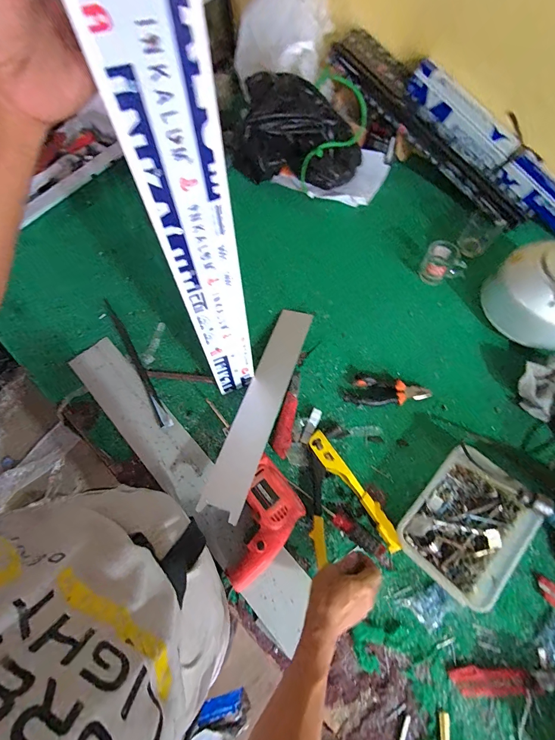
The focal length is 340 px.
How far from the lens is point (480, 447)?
679 mm

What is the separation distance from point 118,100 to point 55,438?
1392mm

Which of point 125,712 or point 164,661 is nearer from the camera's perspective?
point 125,712

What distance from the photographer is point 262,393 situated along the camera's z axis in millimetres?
676

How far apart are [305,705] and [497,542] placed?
0.412m

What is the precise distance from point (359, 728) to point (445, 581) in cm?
25.1

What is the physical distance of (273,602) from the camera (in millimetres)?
569

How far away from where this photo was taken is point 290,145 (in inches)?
36.32

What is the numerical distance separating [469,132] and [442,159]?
0.077 metres

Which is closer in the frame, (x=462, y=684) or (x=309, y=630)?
(x=309, y=630)

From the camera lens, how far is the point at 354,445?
688 mm

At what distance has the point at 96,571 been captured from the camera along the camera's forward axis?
27.8cm

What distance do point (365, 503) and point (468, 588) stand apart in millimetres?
202

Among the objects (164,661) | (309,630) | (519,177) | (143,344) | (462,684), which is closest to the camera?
(164,661)

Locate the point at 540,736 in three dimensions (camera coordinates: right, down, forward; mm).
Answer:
(385, 536, 499)

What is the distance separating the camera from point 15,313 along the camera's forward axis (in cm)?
82.9

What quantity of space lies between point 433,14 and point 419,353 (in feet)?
3.035

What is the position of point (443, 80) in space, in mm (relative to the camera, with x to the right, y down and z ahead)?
(411, -716, 845)

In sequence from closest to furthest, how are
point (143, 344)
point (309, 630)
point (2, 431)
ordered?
point (309, 630) → point (143, 344) → point (2, 431)

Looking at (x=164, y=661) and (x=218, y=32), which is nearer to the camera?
(x=164, y=661)

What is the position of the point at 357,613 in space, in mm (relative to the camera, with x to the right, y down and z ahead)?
(112, 340, 475)

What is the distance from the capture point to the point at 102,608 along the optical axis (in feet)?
0.853

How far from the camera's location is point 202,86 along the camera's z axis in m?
0.254
